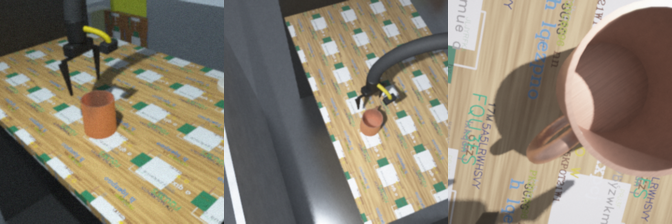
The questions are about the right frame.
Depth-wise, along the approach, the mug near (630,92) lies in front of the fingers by 4 inches.
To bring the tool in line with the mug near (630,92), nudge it right.
